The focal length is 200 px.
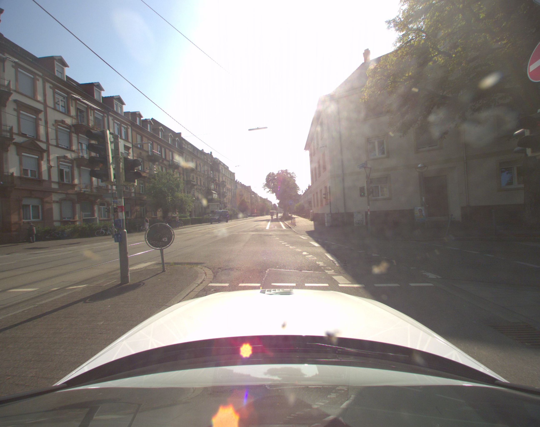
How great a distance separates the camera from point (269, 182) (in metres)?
53.6

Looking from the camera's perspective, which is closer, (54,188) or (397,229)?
(397,229)

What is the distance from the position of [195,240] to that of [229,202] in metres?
68.7

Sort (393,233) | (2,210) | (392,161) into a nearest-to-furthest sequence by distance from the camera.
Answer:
1. (393,233)
2. (392,161)
3. (2,210)

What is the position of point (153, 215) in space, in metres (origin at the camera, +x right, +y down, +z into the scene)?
(-20.55, 0.46, 34.41)

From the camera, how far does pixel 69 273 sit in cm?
599

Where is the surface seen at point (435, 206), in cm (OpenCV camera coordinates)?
(1113, -36, 1393)

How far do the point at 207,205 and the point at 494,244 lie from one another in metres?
56.7

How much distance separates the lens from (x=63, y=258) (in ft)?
29.2

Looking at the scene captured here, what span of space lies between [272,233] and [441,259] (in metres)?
10.7

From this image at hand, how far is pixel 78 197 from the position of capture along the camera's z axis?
21657mm

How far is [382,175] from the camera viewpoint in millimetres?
14767

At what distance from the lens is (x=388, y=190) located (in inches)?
582

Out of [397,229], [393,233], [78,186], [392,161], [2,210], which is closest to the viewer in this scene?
[393,233]

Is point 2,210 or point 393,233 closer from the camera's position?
point 393,233

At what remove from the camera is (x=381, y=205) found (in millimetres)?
14852

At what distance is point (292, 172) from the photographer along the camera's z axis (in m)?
56.6

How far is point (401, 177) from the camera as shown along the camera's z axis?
560 inches

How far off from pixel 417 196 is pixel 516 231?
5.70 m

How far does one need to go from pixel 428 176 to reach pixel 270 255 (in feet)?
44.4

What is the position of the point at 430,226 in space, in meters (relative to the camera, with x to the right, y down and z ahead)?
(9.20, 0.82, 11.82)

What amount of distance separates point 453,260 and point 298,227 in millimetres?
13512

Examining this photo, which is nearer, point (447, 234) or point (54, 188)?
point (447, 234)
